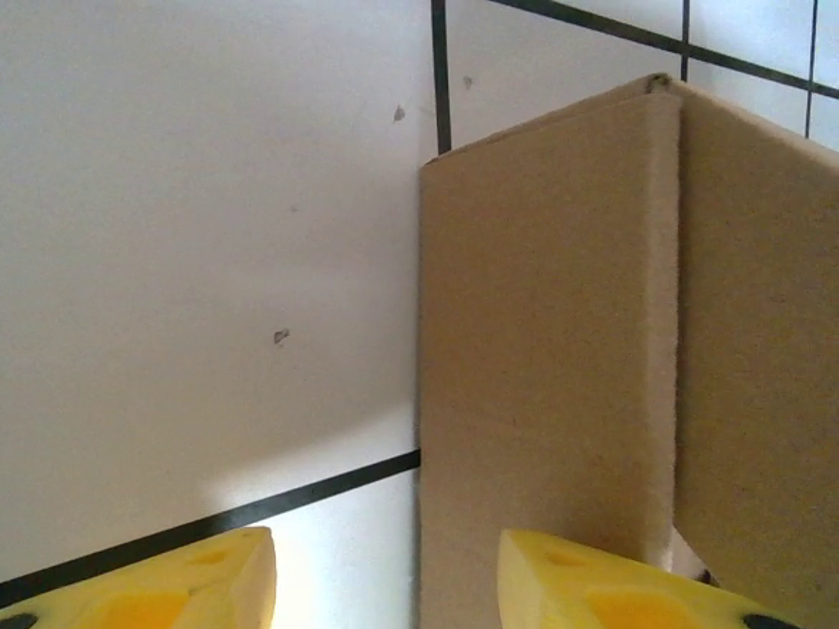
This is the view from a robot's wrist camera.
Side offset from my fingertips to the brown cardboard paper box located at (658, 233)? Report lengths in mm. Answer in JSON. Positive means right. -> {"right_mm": 39}
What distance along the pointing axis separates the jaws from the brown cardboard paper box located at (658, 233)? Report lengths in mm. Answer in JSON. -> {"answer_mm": 11}
